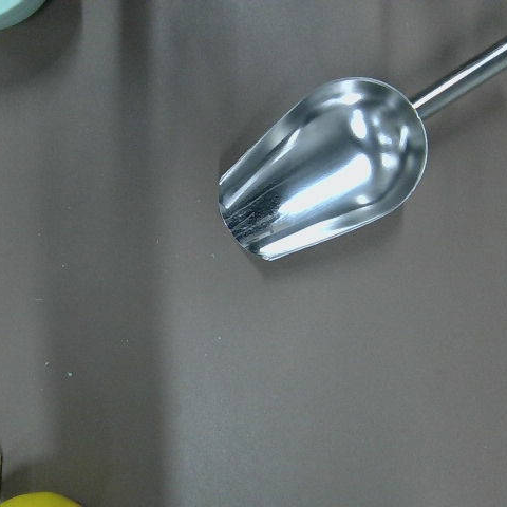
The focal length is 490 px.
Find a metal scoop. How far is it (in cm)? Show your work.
Position in the image: (343, 158)
Endpoints: (342, 79), (423, 168)
Size in the image = √((423 - 342)² + (168 - 79)²) = 120 px
True size ≈ 8.1 cm
Depth = focal length · true size / size in the image = 490 · 8.1 / 120 = 33.1 cm
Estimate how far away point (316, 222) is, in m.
0.347
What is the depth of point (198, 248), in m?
0.372
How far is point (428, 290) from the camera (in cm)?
36.9
